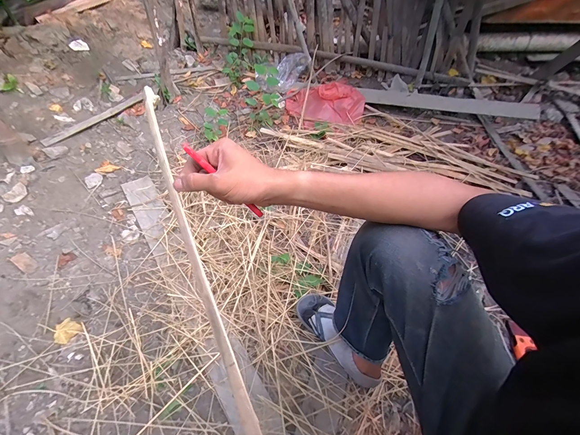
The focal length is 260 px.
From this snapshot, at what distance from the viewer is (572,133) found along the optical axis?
1.226 metres

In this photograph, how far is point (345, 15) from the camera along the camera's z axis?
4.153 feet

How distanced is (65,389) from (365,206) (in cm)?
87.0

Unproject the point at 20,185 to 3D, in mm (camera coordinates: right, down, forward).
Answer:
(-944, -112, 913)

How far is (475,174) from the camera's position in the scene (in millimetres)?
1076

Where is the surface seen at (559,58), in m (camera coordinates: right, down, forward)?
(1.361, -0.806, 1.321)

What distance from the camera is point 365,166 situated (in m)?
1.057

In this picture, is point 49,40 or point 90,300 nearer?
point 90,300

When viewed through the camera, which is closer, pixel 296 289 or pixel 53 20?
pixel 296 289

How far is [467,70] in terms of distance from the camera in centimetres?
130.2

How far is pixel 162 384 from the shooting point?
68.9 centimetres

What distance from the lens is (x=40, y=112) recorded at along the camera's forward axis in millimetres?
1080

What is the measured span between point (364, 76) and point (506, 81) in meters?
0.698

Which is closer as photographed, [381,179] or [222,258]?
[381,179]

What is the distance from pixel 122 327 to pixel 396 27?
160.1 cm

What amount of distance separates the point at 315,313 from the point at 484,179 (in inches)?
35.13

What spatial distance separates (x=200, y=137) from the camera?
118.2 cm

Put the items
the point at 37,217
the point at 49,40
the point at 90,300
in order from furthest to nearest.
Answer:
the point at 49,40 > the point at 37,217 > the point at 90,300

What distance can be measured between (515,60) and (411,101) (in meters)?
0.671

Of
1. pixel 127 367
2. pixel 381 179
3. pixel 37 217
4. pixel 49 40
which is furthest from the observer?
pixel 49 40

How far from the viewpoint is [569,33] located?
1.234 m

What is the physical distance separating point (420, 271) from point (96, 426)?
0.822 meters

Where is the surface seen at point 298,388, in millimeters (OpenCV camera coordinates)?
(23, 446, 681)
